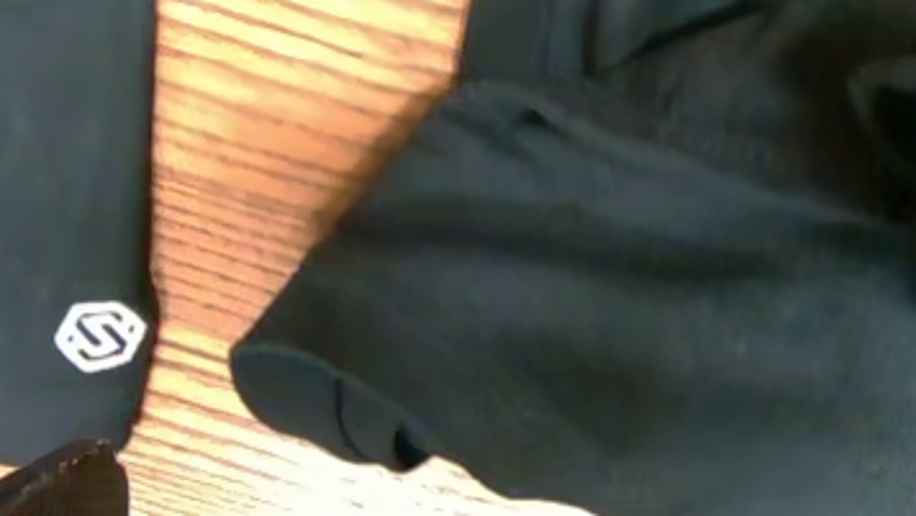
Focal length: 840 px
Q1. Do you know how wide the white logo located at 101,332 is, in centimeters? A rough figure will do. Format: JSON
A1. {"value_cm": 2}

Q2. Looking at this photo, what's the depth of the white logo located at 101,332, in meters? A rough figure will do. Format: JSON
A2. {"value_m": 0.21}

